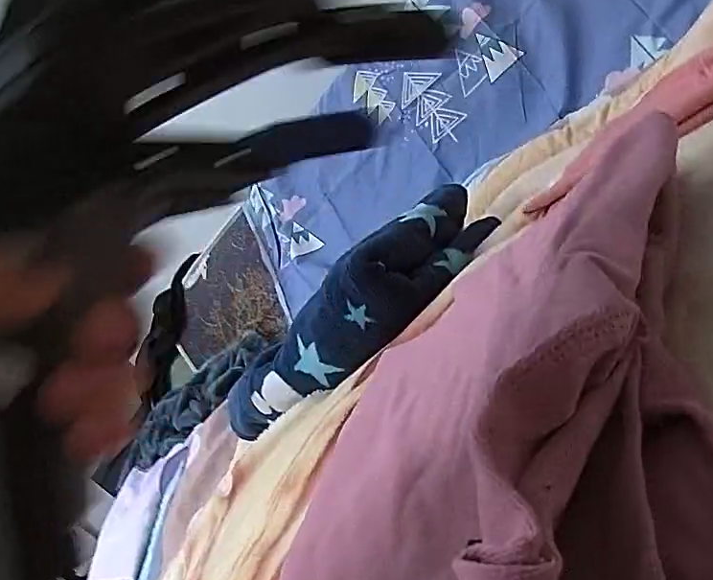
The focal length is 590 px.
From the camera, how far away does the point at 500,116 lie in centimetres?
104.3

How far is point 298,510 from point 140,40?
333 millimetres

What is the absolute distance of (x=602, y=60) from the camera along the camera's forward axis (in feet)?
2.984

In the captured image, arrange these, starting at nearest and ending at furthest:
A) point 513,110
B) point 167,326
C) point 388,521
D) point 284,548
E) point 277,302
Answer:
point 388,521 < point 284,548 < point 513,110 < point 277,302 < point 167,326

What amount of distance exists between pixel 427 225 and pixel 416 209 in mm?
23

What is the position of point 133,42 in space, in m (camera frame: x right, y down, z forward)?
(-0.061, -0.066, 0.138)

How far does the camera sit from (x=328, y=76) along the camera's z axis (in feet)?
4.336

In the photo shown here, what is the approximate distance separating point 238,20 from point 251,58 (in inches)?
0.64

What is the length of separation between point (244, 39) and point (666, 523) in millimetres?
165

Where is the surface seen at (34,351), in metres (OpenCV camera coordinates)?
(-0.091, 0.012, 0.146)

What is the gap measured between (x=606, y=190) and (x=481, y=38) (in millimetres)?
968

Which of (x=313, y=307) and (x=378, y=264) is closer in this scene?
(x=378, y=264)

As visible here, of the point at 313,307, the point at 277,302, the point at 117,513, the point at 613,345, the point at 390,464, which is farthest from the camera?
the point at 277,302

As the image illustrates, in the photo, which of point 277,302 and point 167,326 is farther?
point 167,326

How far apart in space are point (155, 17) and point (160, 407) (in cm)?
154.0

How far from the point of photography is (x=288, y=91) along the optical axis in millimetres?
1388

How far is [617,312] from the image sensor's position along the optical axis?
12.8cm

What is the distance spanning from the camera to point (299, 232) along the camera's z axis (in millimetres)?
1387

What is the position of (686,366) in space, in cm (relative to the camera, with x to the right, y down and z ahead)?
(9.3, 2.0, 14.7)

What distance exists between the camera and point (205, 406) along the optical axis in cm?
140.3

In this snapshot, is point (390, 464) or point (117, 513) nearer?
point (390, 464)

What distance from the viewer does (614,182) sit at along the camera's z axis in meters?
0.200

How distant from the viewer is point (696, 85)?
16.22 inches
